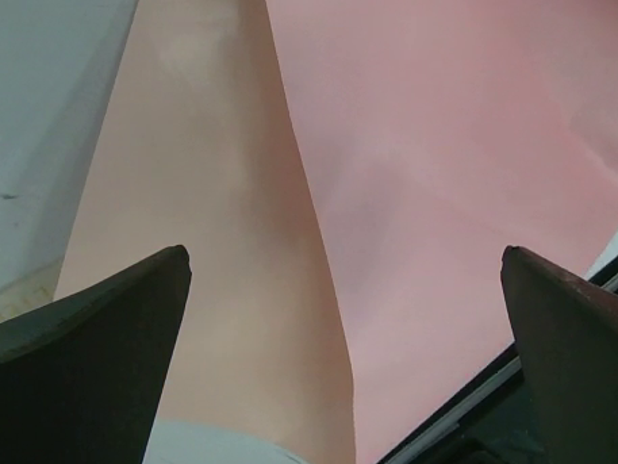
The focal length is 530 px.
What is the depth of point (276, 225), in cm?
25.0
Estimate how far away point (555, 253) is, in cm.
30.9
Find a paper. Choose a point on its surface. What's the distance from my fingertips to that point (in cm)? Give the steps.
Where the fingertips would meet: pixel (343, 259), depth ~ 14.9 cm
Paper: pixel (198, 169), depth ~ 22.8 cm
Ahead = object depth - fingertip depth = 22.8 - 14.9 = 7.9 cm
Right of the fingertips ~ -6.3 cm
Down from the fingertips ~ -2.9 cm
Distance = sqrt(ahead**2 + right**2 + down**2) = sqrt(7.9**2 + (-6.3)**2 + (-2.9)**2) = 10.5 cm
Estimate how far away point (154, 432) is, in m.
0.289
